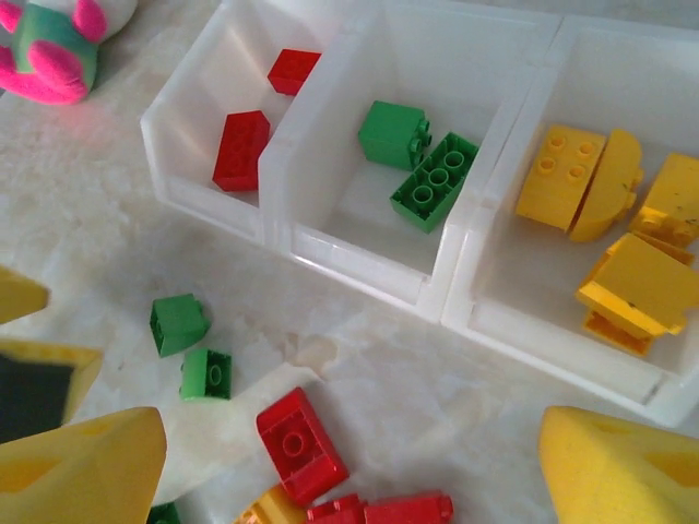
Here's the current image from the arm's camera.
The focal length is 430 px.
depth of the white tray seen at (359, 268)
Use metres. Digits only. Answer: 0.261
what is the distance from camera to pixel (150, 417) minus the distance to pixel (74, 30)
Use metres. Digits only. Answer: -0.343
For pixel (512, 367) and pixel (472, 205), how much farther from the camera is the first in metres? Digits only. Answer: 0.044
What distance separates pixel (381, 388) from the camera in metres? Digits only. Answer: 0.272
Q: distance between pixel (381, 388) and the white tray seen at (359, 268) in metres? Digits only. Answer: 0.078
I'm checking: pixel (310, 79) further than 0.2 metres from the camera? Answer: Yes
